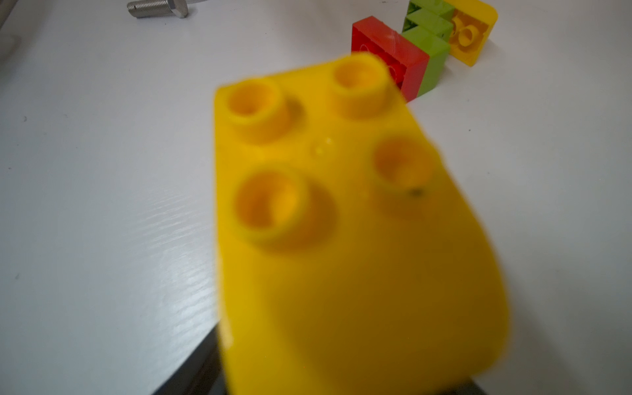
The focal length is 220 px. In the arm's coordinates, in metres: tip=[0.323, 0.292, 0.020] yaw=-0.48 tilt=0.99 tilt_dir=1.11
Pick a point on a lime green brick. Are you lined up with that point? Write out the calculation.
Lime green brick: at (431, 44)
Spot straight below the gripper: (320, 322)
Gap right in the image ≈ 0.081 m
Gap up in the image ≈ 0.164 m
Image right, in the arm's axes = (cos(yaw), sin(yaw)) = (cos(-0.48), sin(-0.48)) = (0.887, -0.462)
Image up, in the arm's axes = (-sin(yaw), cos(yaw)) = (0.462, 0.887)
Move = gap right × image right + gap up × image up = 0.081 × (0.887, -0.462) + 0.164 × (0.462, 0.887) = (0.148, 0.108) m
Target = tip + move = (0.323, 0.292) + (0.148, 0.108) = (0.471, 0.400) m
Distance to move = √(0.148² + 0.108²) = 0.183 m
Lined up (within 0.02 m)? 0.183 ≥ 0.02, so no
